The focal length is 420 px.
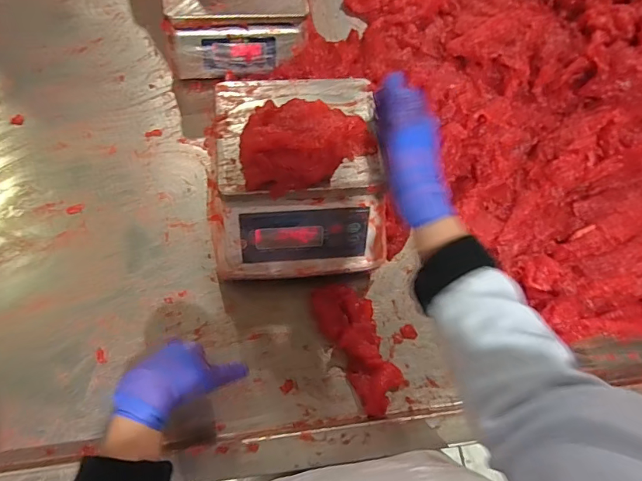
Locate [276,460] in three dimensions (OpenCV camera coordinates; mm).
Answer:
(-53, 252, 479)

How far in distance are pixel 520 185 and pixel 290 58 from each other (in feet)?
1.339

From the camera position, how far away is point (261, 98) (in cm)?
54.6

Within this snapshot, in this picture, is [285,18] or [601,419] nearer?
[601,419]

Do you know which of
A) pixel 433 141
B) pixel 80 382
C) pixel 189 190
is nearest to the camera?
pixel 433 141

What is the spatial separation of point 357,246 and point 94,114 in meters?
0.487

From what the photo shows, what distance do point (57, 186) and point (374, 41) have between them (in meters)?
0.570

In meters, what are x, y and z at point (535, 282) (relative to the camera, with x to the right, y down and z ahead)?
(0.295, 0.059, 0.617)

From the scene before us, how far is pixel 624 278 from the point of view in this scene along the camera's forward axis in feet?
2.035

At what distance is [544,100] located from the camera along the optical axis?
2.221 ft

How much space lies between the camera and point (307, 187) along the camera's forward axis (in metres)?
0.488

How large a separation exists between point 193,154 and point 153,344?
304 millimetres

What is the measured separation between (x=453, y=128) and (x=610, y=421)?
446mm

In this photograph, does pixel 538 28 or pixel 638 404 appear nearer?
pixel 638 404

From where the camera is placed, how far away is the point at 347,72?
0.707 meters

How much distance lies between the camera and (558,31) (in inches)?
26.92

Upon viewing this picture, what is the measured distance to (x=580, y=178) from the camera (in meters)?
0.635

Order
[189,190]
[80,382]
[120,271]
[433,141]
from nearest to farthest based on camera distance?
[433,141] → [80,382] → [120,271] → [189,190]

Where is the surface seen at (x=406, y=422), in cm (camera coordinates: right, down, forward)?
(10.0, 21.7, 51.2)

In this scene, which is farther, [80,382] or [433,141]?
[80,382]

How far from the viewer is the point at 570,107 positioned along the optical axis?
0.675m

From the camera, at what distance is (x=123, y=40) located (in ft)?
2.413

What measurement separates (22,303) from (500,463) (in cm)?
59.2
